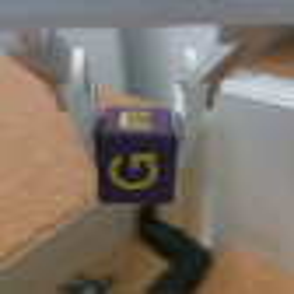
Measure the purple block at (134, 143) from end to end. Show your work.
True size ≈ 4.6 cm
Edge pixels: (134, 110), (134, 201)
Size in pixels = 201 - 110 = 91 px
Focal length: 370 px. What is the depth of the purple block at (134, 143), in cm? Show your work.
Depth = focal length · true size / size in pixels = 370 · 4.6 / 91 = 18.7 cm
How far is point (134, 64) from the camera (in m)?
0.944
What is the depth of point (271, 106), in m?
0.393
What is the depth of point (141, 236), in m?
0.371
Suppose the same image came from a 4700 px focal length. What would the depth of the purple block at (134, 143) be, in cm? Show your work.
Depth = focal length · true size / size in pixels = 4700 · 4.6 / 91 = 237.6 cm
